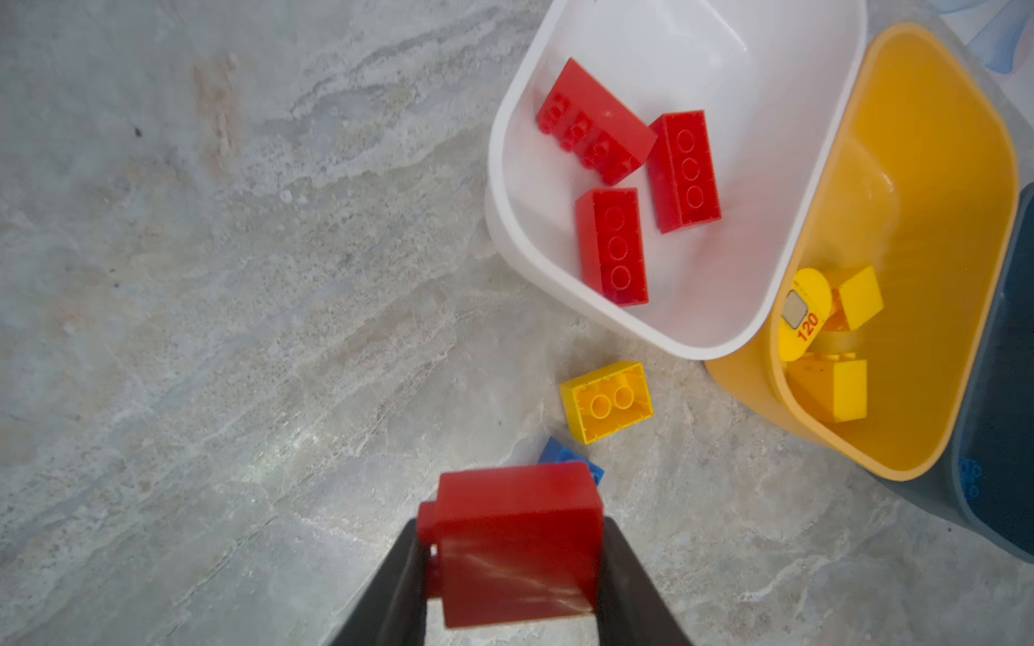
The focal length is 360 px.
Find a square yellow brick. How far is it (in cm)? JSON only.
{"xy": [605, 398], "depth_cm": 21.2}
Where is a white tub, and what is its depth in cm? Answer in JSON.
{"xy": [759, 61], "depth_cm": 25.5}
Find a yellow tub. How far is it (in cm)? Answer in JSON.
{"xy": [913, 207], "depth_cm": 29.2}
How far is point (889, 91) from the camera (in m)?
0.251
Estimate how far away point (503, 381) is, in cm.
21.7
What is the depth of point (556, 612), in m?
0.087
